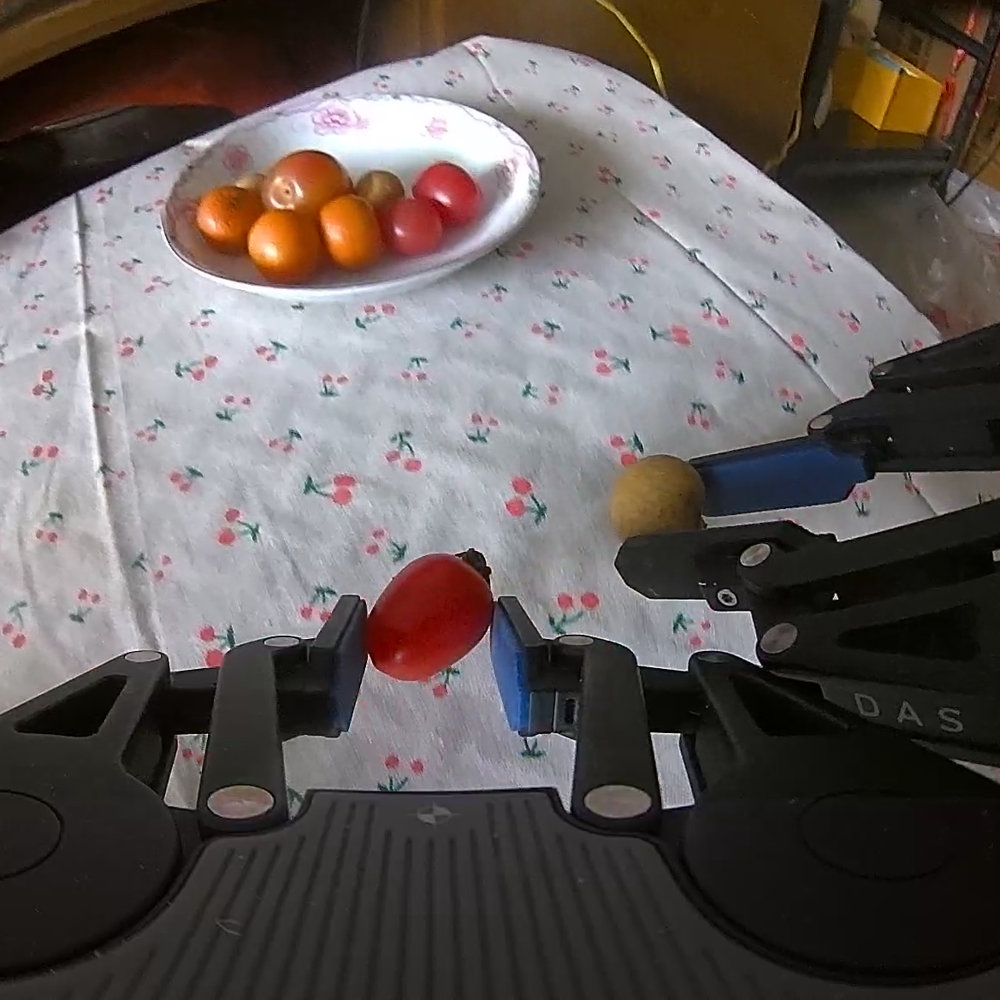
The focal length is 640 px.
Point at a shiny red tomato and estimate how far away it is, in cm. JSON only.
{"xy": [427, 619], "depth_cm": 14.6}
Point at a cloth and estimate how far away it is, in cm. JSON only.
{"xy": [94, 453], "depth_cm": 23.1}
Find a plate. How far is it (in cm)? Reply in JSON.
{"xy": [370, 133], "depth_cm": 33.2}
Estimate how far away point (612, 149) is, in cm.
34.8
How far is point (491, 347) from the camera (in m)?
0.259
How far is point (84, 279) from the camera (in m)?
0.296
